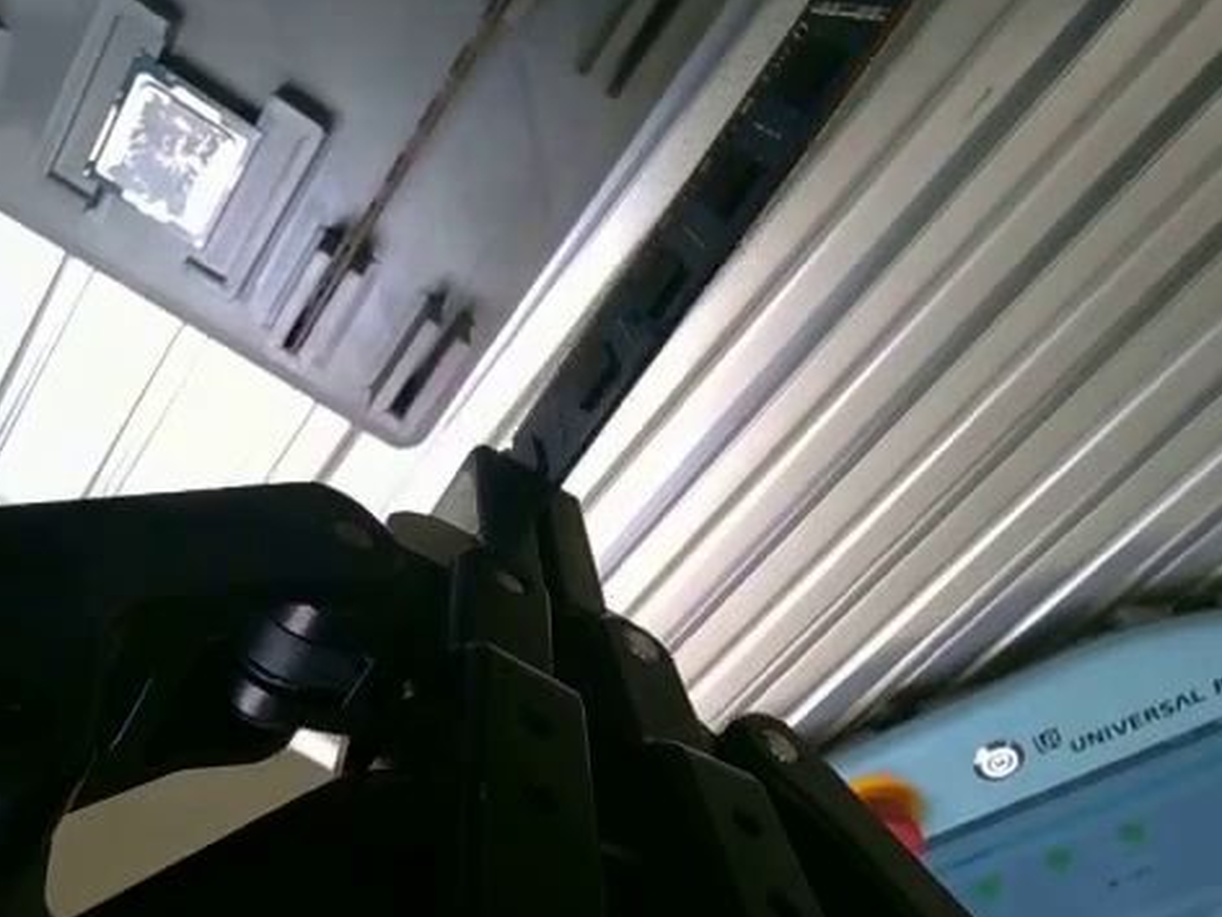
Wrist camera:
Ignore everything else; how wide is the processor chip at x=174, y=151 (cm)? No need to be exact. around 4cm
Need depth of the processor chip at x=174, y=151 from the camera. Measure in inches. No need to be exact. around 11in
